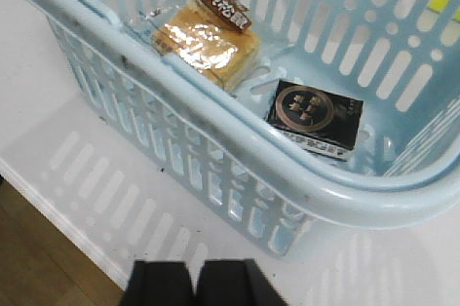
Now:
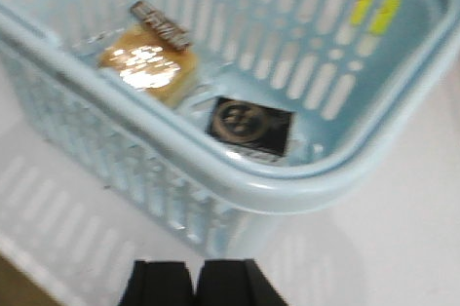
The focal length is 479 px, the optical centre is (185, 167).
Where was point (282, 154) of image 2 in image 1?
[349, 147]
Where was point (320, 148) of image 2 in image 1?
[392, 143]
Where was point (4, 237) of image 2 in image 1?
[57, 214]
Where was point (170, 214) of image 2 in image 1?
[229, 205]
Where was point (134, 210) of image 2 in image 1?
[187, 195]
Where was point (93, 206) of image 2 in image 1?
[146, 188]
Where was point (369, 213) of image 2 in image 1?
[442, 217]
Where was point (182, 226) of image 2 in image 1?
[241, 218]
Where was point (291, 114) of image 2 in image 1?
[360, 103]
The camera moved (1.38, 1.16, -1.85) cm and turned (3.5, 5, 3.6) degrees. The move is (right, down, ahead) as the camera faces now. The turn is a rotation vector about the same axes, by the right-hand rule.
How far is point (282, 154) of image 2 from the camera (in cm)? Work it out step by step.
Same point in image 1: (349, 147)
Lens distortion: small
Without the rotation = (349, 147) rotated by (-3.5, -5, -3.6) degrees = (303, 168)
Disparity in x = 303 - 282 = 21 px
Pixels from centre = 303 - 185 = 118 px
Depth = (focal length * move right - pixels from centre * move ahead) / disparity = (479 * 1.38 - 118 * (-1.85)) / 21 = (661.02 - (-218.3)) / 21 = 879.32 / 21 = 41.9 cm
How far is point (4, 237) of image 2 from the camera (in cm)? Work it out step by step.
Same point in image 1: (57, 214)
Lens distortion: small
Without the rotation = (57, 214) rotated by (-3.5, -5, -3.6) degrees = (14, 255)
Disparity in y = 255 - 237 = 18 px
Pixels from centre = 255 - 167 = 88 px
Depth = (focal length * move down - pixels from centre * move ahead) / disparity = (479 * 1.16 - 88 * (-1.85)) / 18 = (555.64 - (-162.8)) / 18 = 718.44 / 18 = 39.9 cm
